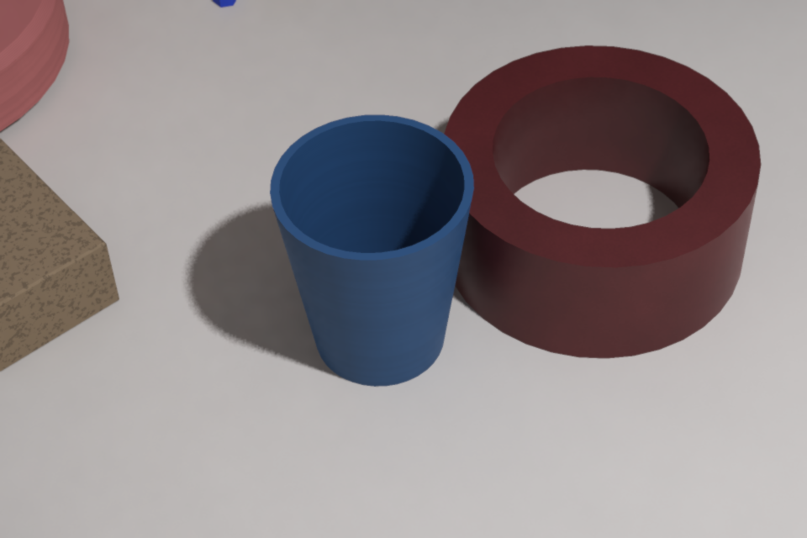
Along the viewing direction, how far away is the cup located at (374, 210)? (in inches)
Answer: 22.5 inches
Which one is more distant from the lens: point (389, 396) or point (330, 113)?
Answer: Point (330, 113)
Please tell me the depth of point (451, 231) as seen from the camera. (in inches)
Answer: 20.2 inches
Report the depth value at point (691, 111). (in inches)
Answer: 23.2 inches
Report the depth value at point (34, 269). (in inches)
Answer: 22.3 inches
How much distance separates the camera from point (740, 184)? (in inches)
Answer: 22.2 inches
